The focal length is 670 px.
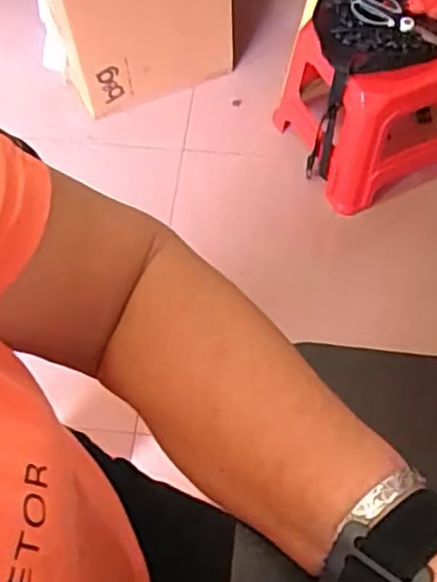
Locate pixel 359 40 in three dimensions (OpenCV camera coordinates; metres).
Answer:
(0.255, -0.451, 1.184)

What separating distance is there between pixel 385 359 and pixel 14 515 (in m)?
0.208

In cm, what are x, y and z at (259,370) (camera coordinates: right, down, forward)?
(1.8, 3.5, 29.5)

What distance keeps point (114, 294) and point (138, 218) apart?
4.3 centimetres

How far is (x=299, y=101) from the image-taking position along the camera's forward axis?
1.359 m

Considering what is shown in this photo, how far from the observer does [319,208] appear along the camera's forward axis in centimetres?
135.8

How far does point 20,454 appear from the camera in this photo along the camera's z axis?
25.7cm

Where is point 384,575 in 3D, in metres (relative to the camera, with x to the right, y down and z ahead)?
(0.059, 0.100, 0.237)

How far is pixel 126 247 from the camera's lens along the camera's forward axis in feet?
1.094

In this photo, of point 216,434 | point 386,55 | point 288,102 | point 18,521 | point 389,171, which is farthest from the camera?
point 288,102

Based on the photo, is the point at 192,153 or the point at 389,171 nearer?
the point at 389,171

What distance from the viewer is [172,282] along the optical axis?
1.089ft

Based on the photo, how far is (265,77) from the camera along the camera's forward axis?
1.518 meters

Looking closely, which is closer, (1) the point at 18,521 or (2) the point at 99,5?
(1) the point at 18,521

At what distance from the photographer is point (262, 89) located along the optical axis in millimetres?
1503

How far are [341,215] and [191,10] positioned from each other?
0.532 meters

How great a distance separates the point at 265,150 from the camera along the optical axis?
142.2 centimetres

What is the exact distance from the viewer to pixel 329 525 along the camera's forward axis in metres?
0.260

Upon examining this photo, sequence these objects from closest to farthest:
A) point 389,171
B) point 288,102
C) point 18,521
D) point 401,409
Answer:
point 18,521
point 401,409
point 389,171
point 288,102

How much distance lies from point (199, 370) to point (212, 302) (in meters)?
0.038

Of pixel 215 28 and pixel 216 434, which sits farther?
pixel 215 28

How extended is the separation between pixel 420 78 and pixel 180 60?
1.754ft

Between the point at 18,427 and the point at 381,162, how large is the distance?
1073 millimetres
